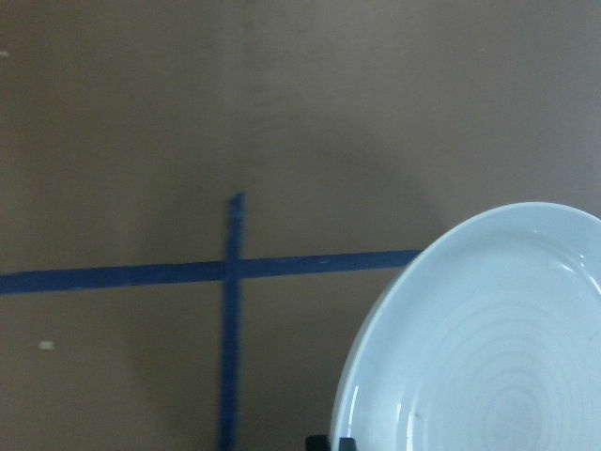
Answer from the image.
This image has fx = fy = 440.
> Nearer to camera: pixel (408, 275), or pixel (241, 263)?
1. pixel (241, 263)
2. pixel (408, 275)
2.
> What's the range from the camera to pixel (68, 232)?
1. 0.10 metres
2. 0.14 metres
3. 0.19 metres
3.
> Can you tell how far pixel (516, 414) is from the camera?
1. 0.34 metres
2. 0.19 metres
2.
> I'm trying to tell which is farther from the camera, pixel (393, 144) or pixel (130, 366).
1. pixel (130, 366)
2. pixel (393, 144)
2.
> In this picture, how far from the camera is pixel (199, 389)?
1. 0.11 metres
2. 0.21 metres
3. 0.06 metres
2.
